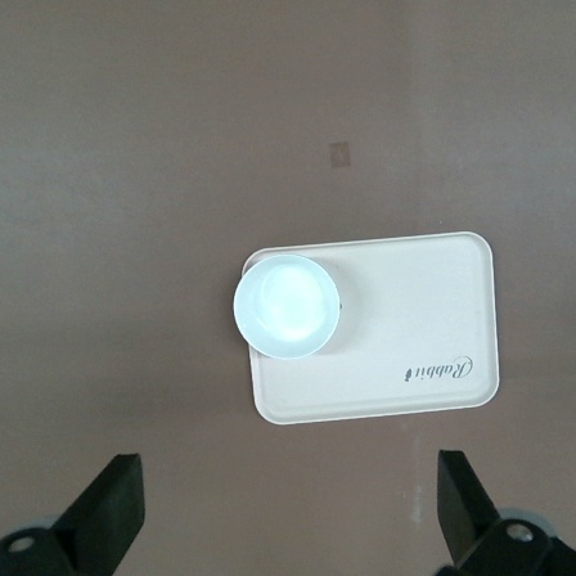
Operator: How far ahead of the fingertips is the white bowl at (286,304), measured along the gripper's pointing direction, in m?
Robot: about 0.431 m
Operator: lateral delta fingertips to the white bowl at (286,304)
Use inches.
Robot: left: 1.4 in
